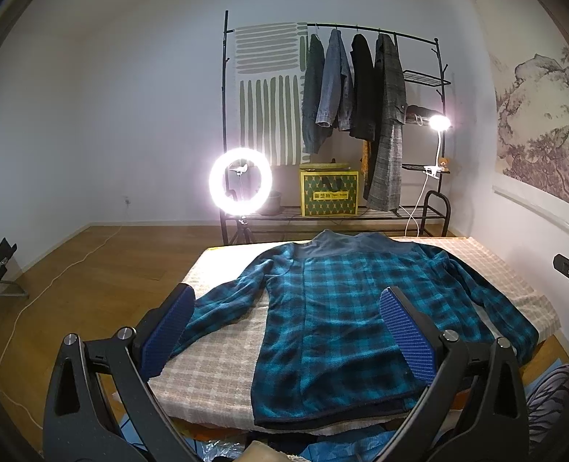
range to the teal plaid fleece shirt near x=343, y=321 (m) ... 0.43
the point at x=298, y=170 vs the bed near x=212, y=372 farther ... point at x=298, y=170
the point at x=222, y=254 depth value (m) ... 0.78
